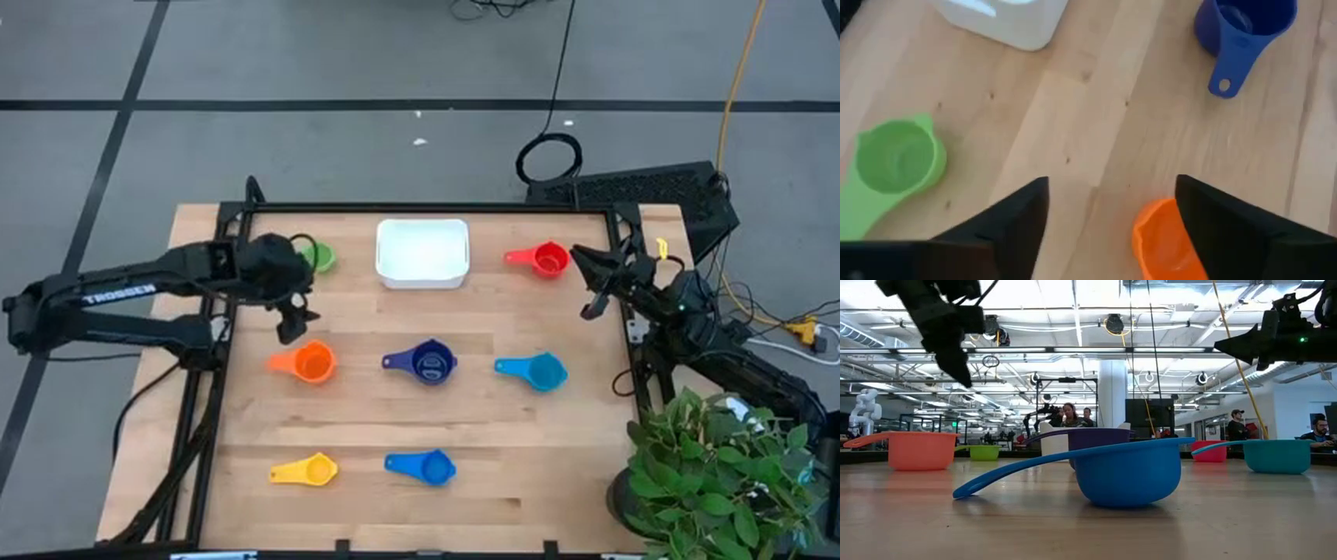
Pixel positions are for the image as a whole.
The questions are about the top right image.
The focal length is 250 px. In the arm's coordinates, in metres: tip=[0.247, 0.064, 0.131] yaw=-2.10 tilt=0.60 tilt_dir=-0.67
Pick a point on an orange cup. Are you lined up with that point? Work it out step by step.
Orange cup: pixel (1166, 241)
Going straight down, the gripper lands at: (1089, 196)
Error right in the image ≈ 0.072 m
Error up in the image ≈ -0.041 m
Image right, in the arm's axes = (cos(yaw), sin(yaw)) = (cos(-2.10), sin(-2.10)) = (-0.505, -0.863)
Image up, in the arm's axes = (-sin(yaw), cos(yaw)) = (0.863, -0.505)
Move = error right * image right + error up * image up = 0.072 * (-0.505, -0.863) + (-0.041) * (0.863, -0.505) = (-0.072, -0.041) m
New position = tip + move = (0.247, 0.064) + (-0.072, -0.041) = (0.175, 0.023) m
Distance to move = sqrt((-0.072)^2 + (-0.041)^2) = 0.083 m
Lined up (within 0.02 m)? 0.083 >= 0.02, so no
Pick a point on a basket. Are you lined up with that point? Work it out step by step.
Basket: pixel (1002, 19)
Going straight down, the gripper lands at: (1089, 196)
Error right in the image ≈ -0.078 m
Error up in the image ≈ 0.145 m
Image right, in the arm's axes = (cos(yaw), sin(yaw)) = (cos(-2.10), sin(-2.10)) = (-0.505, -0.863)
Image up, in the arm's axes = (-sin(yaw), cos(yaw)) = (0.863, -0.505)
Move = error right * image right + error up * image up = -0.078 * (-0.505, -0.863) + 0.145 * (0.863, -0.505) = (0.165, -0.006) m
New position = tip + move = (0.247, 0.064) + (0.165, -0.006) = (0.412, 0.058) m
Distance to move = sqrt(0.165^2 + (-0.006)^2) = 0.165 m
Lined up (within 0.02 m)? 0.165 >= 0.02, so no
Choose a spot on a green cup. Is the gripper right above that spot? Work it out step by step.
Green cup: pixel (893, 158)
Going straight down, the gripper lands at: (1089, 196)
Error right in the image ≈ -0.171 m
Error up in the image ≈ 0.031 m
Image right, in the arm's axes = (cos(yaw), sin(yaw)) = (cos(-2.10), sin(-2.10)) = (-0.505, -0.863)
Image up, in the arm's axes = (-sin(yaw), cos(yaw)) = (0.863, -0.505)
Move = error right * image right + error up * image up = -0.171 * (-0.505, -0.863) + 0.031 * (0.863, -0.505) = (0.113, 0.132) m
New position = tip + move = (0.247, 0.064) + (0.113, 0.132) = (0.360, 0.196) m
Distance to move = sqrt(0.113^2 + 0.132^2) = 0.174 m
Lined up (within 0.02 m)? 0.174 >= 0.02, so no
